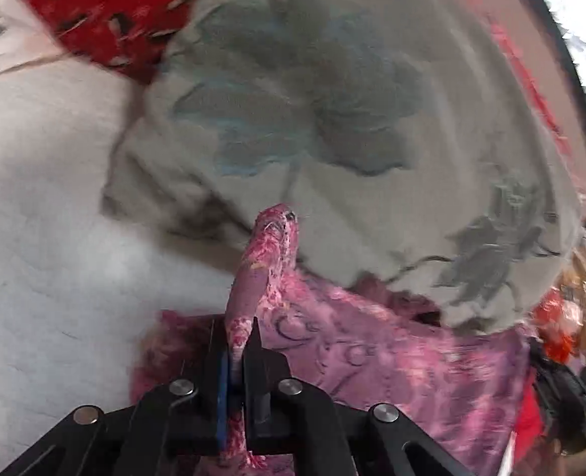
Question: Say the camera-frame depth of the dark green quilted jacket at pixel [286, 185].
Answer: No dark green quilted jacket in this image.

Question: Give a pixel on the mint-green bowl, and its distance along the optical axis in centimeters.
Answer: No mint-green bowl visible.

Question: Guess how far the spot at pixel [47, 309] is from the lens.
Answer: 11.8 centimetres.

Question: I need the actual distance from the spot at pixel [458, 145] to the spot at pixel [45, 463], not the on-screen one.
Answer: 27.3 centimetres.

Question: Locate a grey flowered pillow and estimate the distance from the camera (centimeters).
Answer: [325, 117], 17.2 centimetres

